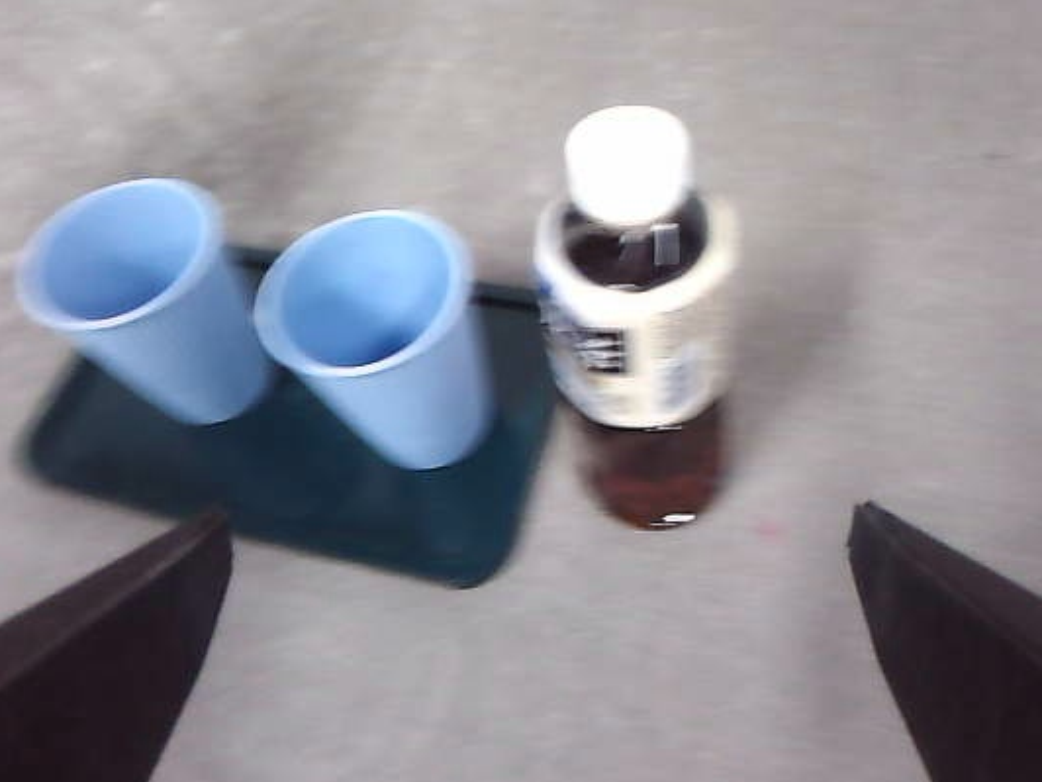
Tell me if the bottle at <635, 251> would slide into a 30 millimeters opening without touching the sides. No.
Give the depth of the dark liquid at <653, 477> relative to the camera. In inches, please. 13.8 inches.
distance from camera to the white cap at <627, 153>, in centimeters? 24.7 centimeters.
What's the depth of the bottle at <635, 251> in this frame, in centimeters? 25.7 centimeters.
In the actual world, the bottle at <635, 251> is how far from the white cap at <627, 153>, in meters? 0.029 meters.
